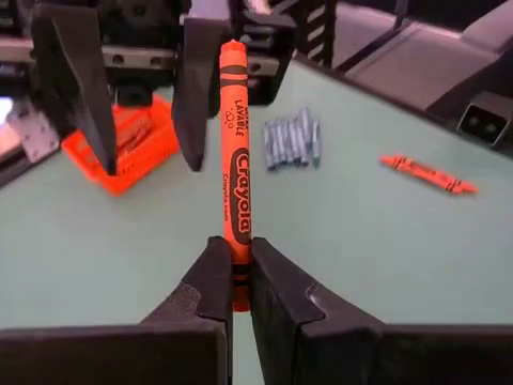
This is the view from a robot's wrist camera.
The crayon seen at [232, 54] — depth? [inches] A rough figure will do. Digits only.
4
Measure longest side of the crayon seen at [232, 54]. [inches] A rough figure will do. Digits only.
3
